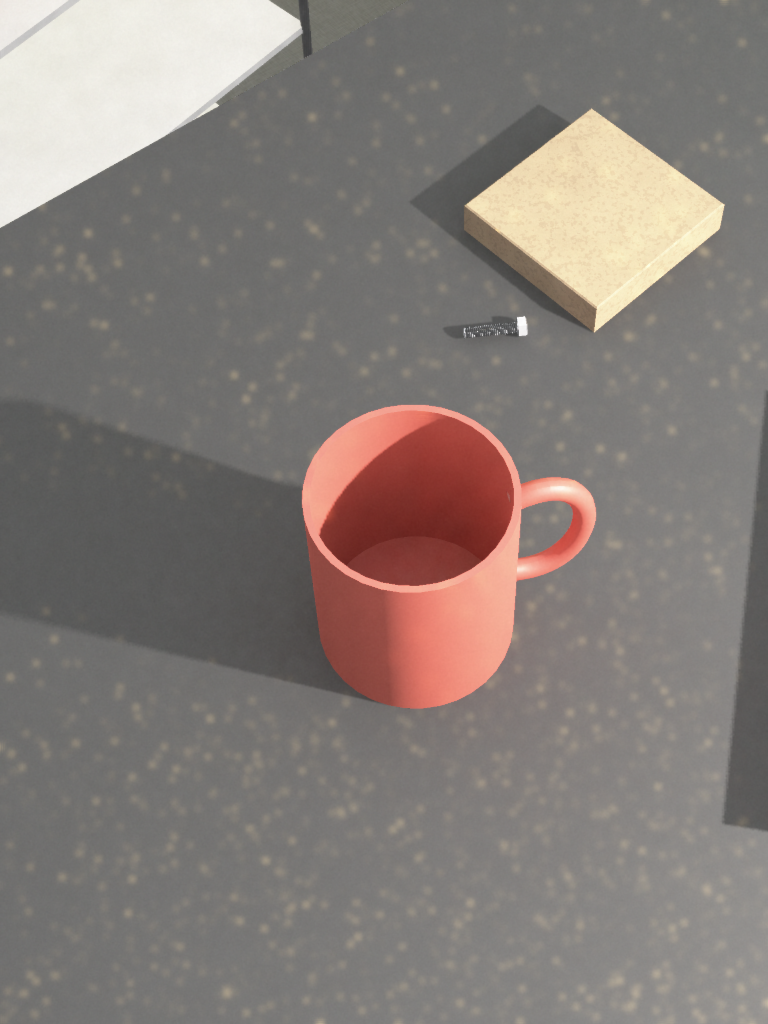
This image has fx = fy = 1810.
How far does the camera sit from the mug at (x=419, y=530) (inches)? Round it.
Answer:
Approximately 33 inches.
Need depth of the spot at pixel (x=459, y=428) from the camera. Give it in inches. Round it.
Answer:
About 30 inches from the camera.
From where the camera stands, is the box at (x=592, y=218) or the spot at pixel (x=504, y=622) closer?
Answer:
The spot at pixel (x=504, y=622) is closest.
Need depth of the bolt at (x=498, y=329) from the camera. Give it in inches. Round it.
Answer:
I'd say 36 inches.
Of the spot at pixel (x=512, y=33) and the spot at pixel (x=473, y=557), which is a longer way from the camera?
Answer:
The more distant is the spot at pixel (x=512, y=33).
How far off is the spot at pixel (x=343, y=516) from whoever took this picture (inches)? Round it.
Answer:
It's about 32 inches away.
